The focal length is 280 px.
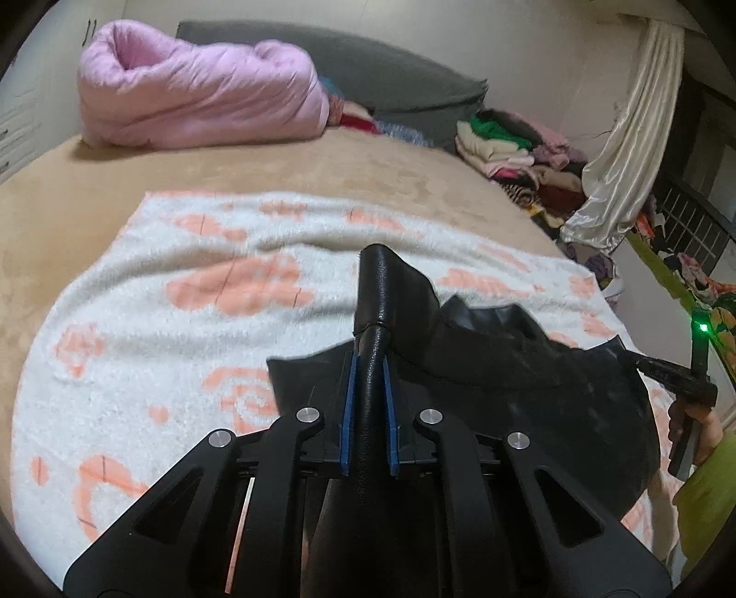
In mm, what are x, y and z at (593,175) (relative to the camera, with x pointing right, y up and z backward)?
(1513, 794, -1332)

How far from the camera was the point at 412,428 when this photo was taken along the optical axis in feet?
0.237

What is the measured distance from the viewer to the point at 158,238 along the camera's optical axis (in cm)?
24.9

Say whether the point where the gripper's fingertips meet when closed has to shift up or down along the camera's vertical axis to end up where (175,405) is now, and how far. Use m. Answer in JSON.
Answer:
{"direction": "down", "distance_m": 0.044}

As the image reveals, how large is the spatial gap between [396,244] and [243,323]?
243 mm

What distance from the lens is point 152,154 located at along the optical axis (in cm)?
48.2

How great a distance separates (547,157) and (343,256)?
5.438 ft

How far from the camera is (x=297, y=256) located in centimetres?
30.8

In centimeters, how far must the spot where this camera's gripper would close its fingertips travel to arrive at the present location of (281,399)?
7.9

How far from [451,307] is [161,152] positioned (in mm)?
745

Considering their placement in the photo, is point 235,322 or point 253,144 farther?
point 253,144

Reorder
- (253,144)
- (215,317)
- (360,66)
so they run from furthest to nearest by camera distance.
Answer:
1. (360,66)
2. (253,144)
3. (215,317)

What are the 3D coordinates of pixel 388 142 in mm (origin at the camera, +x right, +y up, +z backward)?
(95, 718, -1207)

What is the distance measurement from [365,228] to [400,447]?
341 mm

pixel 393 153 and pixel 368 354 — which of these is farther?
pixel 393 153

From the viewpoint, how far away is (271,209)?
14.66 inches

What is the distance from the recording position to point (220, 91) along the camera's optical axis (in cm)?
48.7

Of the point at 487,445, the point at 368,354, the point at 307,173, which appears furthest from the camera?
the point at 307,173

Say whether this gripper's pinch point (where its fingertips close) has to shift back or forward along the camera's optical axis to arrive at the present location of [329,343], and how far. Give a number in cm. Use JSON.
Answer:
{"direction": "forward", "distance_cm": 11.6}

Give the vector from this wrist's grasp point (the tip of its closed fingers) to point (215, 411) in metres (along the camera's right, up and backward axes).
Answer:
(-0.107, -0.047, -0.035)

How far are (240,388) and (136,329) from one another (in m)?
0.111

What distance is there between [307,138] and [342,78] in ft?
3.081

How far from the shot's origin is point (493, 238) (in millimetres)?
620

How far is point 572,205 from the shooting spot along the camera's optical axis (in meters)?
1.449

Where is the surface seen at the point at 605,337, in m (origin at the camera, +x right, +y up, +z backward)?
(0.497, -0.091, -0.437)

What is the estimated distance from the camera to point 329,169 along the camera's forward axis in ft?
2.098

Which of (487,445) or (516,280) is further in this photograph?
(516,280)
